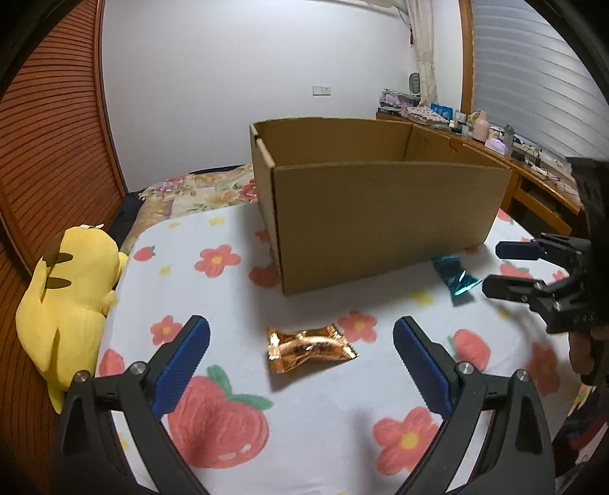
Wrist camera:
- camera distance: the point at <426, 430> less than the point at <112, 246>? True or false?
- True.
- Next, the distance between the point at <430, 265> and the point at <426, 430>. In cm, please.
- 18.4 cm.
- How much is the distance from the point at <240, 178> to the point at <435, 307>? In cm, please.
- 113.2 cm.
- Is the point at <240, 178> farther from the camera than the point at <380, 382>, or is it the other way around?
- The point at <240, 178>.
